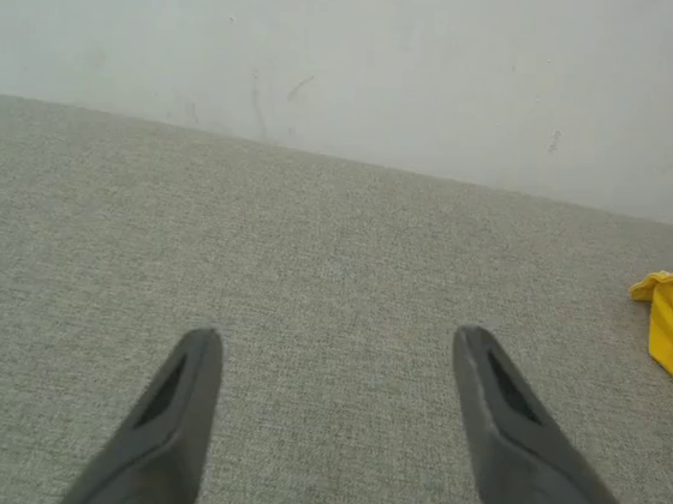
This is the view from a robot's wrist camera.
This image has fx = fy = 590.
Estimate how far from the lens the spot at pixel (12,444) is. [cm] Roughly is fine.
18
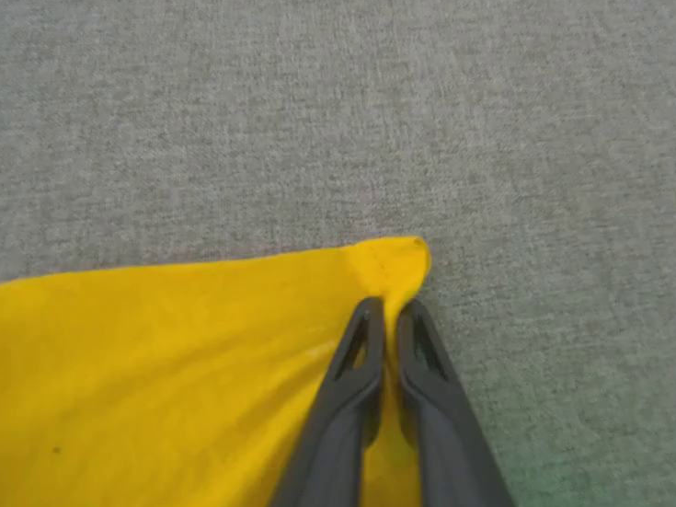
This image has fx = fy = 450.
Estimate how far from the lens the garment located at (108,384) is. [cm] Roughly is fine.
10
